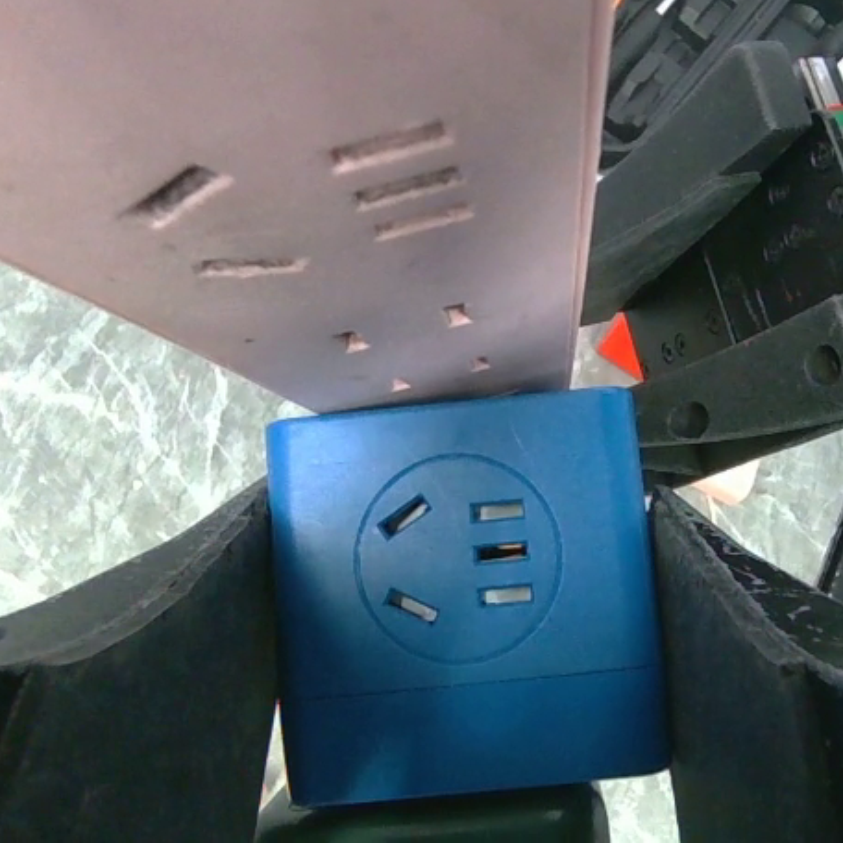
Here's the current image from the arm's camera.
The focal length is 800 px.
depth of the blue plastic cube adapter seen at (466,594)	11.8 centimetres
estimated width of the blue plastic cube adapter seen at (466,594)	5.6 centimetres
